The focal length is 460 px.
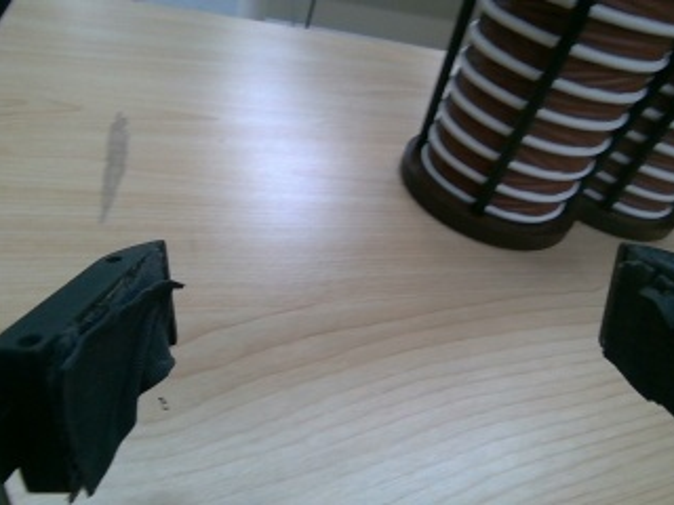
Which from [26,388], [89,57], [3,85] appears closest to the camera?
[26,388]

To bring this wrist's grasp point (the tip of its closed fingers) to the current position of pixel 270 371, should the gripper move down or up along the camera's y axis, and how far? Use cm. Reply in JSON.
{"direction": "down", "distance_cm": 3.4}

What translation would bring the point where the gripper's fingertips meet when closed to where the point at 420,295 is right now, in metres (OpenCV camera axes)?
(0.026, 0.012, 0.091)

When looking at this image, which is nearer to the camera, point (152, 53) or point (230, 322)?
point (230, 322)

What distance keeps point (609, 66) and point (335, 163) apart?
143mm

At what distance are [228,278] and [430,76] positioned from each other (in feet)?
1.062

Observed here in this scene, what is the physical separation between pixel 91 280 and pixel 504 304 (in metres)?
0.182

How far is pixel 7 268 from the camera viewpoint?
0.545 feet

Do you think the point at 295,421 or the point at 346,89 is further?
the point at 346,89

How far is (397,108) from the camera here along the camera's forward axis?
0.352 meters

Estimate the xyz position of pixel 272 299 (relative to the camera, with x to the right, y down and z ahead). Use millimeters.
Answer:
(-26, 19, 183)

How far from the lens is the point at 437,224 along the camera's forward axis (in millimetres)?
247

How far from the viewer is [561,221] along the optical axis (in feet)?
0.836

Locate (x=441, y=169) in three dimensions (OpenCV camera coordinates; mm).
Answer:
(57, -45, 249)

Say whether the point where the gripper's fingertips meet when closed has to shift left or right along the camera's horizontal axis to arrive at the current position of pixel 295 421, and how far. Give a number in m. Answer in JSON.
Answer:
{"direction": "left", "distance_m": 0.024}

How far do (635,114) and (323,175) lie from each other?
0.530ft

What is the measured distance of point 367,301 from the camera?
0.636 feet

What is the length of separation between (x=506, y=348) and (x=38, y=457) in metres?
0.172

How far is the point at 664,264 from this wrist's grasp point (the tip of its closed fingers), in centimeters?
5.8

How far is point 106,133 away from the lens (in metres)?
0.240

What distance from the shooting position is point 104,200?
0.666ft

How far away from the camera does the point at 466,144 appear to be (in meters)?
0.231

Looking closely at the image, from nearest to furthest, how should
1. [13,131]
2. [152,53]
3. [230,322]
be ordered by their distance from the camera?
[230,322] < [13,131] < [152,53]

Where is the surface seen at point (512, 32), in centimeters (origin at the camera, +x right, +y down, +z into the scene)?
(7.7, -9.6, 19.7)

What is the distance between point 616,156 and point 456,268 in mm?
132

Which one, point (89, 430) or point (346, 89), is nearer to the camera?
point (89, 430)

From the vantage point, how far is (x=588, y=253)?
0.262 metres
